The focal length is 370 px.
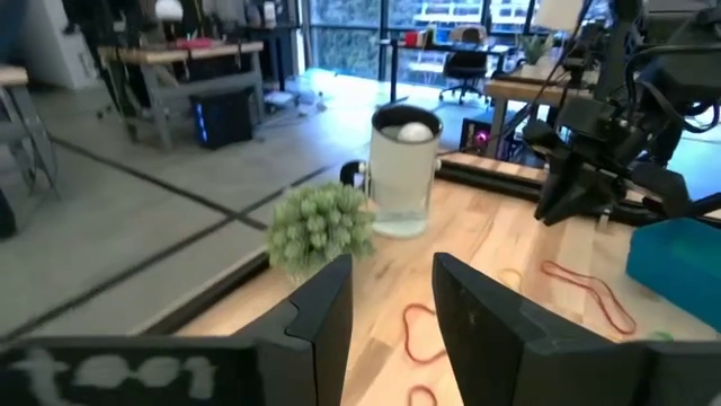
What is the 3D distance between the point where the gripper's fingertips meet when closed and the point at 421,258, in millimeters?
465

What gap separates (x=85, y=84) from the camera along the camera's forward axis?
4.407 metres

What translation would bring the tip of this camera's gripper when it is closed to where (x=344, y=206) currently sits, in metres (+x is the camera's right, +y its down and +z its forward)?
(-0.033, -0.019, 0.344)

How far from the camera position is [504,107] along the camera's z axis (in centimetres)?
199.4

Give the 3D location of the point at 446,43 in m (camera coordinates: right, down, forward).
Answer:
(0.980, -1.907, 4.249)

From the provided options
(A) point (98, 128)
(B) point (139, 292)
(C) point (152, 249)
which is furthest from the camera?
(A) point (98, 128)

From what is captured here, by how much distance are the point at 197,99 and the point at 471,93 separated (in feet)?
10.466

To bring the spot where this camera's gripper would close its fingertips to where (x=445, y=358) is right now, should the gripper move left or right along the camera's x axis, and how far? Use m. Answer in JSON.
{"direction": "right", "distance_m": 0.081}

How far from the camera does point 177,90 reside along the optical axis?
10.140ft

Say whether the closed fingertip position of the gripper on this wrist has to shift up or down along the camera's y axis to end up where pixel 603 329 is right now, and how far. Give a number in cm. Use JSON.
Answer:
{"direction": "down", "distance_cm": 13.1}

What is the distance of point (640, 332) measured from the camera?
0.437 metres

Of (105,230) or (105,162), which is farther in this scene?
(105,162)

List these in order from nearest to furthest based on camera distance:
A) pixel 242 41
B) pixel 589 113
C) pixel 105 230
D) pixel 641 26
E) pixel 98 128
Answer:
1. pixel 589 113
2. pixel 641 26
3. pixel 105 230
4. pixel 242 41
5. pixel 98 128

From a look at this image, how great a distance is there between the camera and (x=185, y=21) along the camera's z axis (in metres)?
3.269

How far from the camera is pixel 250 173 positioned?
2889mm

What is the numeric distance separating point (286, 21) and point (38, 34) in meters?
2.768

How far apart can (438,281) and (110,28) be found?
149.63 inches

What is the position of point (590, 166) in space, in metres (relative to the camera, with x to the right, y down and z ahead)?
(0.255, -0.045, 0.405)

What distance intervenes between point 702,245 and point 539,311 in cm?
65.2

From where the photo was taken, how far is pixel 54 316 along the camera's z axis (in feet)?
5.041

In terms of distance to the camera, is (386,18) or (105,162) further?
(386,18)

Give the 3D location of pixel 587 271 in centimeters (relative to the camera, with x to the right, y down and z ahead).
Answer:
(33.4, 9.6, 53.9)

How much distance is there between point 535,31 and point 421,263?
3.283 metres

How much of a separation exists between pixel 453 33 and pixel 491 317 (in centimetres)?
469.1

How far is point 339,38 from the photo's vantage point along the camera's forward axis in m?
5.183

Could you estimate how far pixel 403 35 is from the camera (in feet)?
14.988

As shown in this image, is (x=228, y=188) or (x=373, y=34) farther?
(x=373, y=34)
